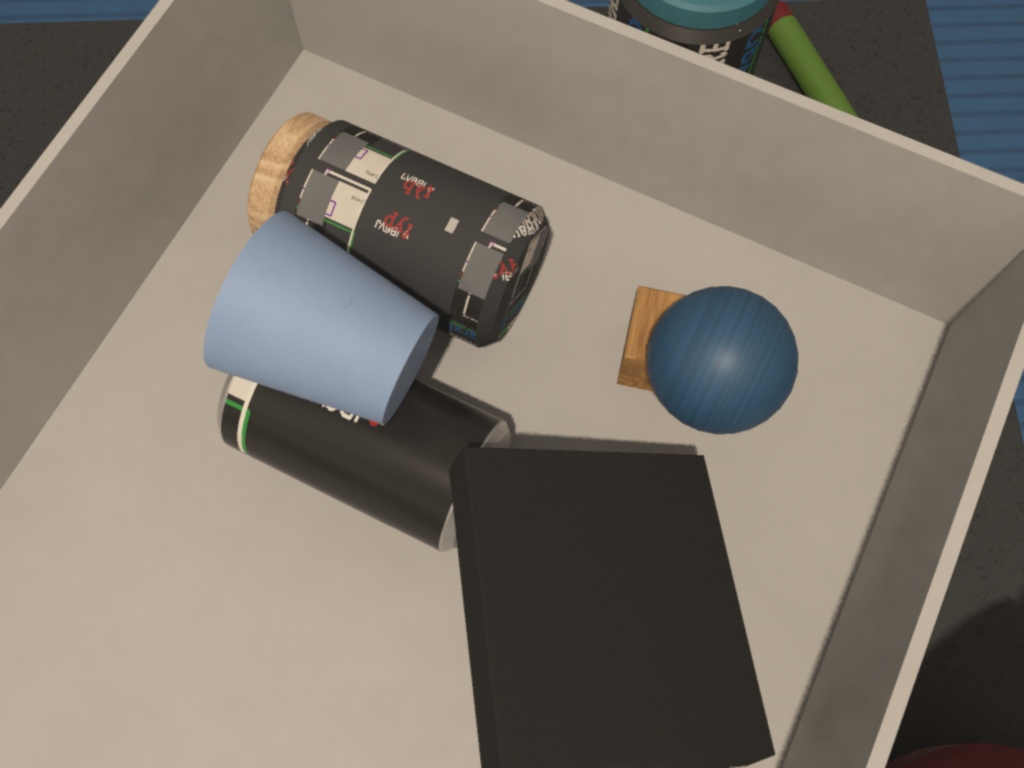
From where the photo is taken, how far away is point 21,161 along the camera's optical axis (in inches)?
22.82

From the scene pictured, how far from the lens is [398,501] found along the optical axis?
1.490ft

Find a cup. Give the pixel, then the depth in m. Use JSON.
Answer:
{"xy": [317, 323], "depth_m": 0.407}

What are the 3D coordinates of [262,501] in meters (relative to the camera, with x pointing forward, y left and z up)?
(0.509, 0.121, -0.057)

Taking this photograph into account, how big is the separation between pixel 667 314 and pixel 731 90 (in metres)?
0.105

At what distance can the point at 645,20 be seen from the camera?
0.482m

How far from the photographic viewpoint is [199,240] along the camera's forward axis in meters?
0.559

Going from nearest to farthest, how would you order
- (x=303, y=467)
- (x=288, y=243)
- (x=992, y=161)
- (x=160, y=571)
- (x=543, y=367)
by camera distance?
(x=288, y=243) → (x=303, y=467) → (x=160, y=571) → (x=543, y=367) → (x=992, y=161)

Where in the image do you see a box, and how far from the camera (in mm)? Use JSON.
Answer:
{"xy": [602, 613], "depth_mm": 409}

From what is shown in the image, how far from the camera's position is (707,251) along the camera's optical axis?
55.9 cm

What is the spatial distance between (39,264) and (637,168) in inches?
11.63

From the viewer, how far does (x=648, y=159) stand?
0.539 meters

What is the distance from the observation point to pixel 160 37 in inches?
18.62

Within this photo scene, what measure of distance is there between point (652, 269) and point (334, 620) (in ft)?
0.793

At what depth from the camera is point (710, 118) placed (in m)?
0.487

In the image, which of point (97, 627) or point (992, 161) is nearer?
point (97, 627)

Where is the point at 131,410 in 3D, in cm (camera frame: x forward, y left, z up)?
(52.5, 19.1, -1.3)

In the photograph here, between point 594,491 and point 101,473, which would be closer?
point 594,491

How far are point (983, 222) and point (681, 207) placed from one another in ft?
0.515
